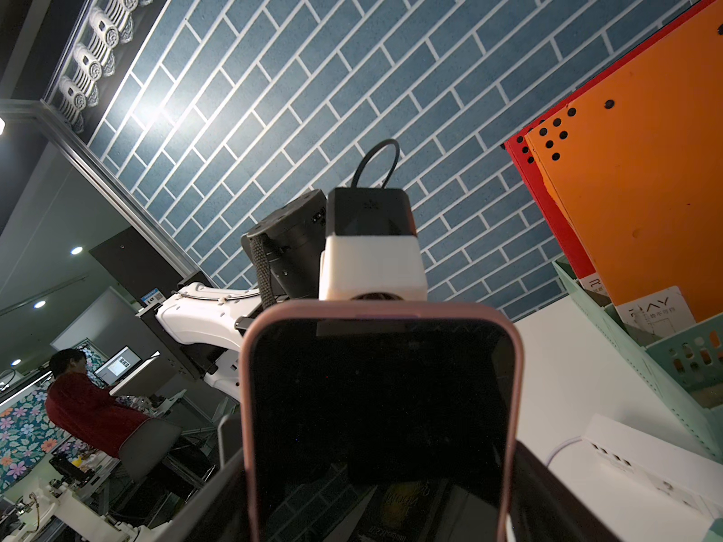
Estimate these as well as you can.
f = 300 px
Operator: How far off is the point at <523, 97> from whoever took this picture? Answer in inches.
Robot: 19.8
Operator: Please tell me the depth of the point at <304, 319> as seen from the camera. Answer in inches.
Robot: 2.8
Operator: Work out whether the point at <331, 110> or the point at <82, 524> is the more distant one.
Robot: point at <82, 524>
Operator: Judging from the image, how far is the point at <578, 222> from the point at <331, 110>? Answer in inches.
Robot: 16.9
